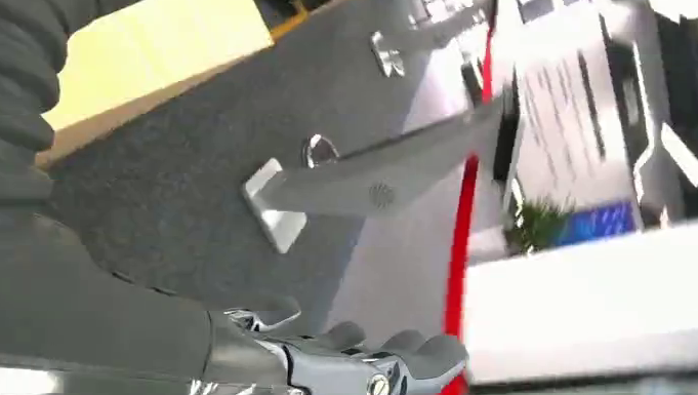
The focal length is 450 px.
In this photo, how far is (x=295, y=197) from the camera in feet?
5.499

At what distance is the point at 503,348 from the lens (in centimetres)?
318.6

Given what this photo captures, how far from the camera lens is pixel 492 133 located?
1.360 metres

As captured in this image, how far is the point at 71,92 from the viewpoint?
1.240 feet

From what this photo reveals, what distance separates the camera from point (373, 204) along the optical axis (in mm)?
1597
